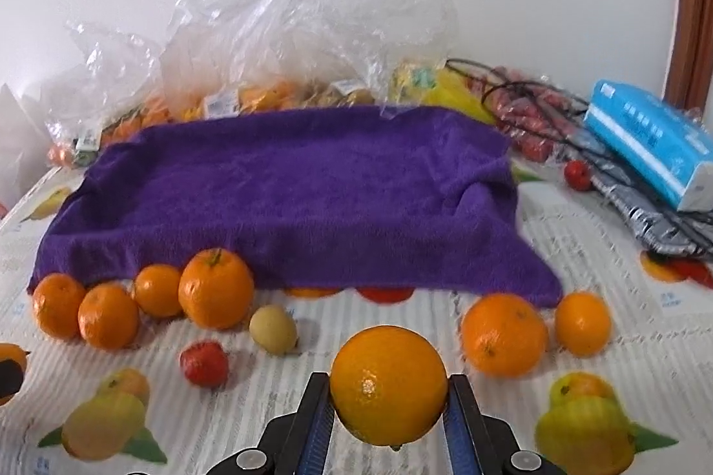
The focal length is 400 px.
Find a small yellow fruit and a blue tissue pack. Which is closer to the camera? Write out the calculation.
Small yellow fruit: pixel (272, 331), depth ≈ 18.8 cm
Blue tissue pack: pixel (659, 152), depth ≈ 27.8 cm
Depths: 18.8 < 27.8
Closer: small yellow fruit
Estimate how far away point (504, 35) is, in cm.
45.4
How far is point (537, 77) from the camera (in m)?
0.429
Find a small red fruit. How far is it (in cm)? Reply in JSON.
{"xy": [203, 363], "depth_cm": 17.1}
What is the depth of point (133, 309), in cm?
19.7
